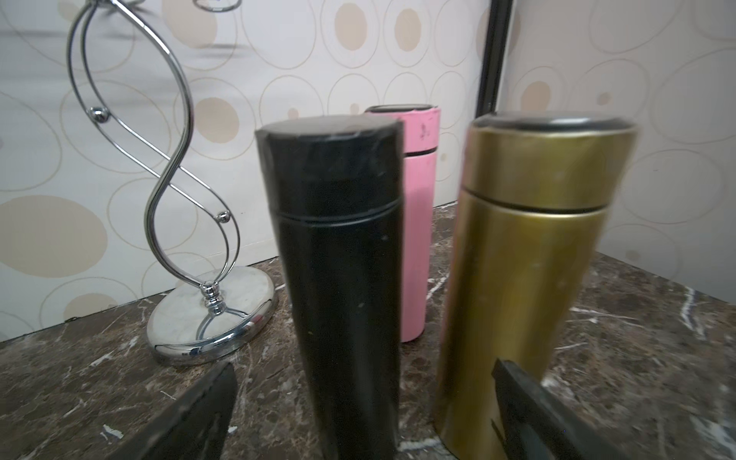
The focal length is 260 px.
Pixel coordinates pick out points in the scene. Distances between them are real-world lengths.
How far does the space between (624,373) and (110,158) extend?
0.62 metres

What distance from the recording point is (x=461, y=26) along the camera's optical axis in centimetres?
49.5

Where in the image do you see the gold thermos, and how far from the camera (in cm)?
(525, 258), 11.2 cm

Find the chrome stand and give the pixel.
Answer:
(207, 311)

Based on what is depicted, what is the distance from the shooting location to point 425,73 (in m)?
0.50

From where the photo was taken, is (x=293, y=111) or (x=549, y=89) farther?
(x=549, y=89)

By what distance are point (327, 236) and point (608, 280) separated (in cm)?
43.5

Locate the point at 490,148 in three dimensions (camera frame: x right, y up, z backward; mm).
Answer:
(52, 32, -107)

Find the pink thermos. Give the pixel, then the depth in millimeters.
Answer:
(418, 222), 224 millimeters

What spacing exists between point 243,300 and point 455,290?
0.27 metres

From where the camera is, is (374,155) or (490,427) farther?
(490,427)

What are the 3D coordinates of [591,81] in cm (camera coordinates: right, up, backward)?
(37.7, 23.1, -42.7)

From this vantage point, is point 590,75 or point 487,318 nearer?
point 487,318

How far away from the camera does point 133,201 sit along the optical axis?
35.7cm

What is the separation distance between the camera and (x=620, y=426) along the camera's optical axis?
204 mm

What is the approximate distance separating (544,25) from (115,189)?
0.73m

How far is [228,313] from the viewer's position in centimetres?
30.7

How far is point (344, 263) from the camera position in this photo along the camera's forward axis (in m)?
0.10

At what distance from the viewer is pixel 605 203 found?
0.10 metres

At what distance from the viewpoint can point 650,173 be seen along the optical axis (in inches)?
15.48

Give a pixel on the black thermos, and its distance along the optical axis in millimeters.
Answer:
[338,278], 108 millimeters
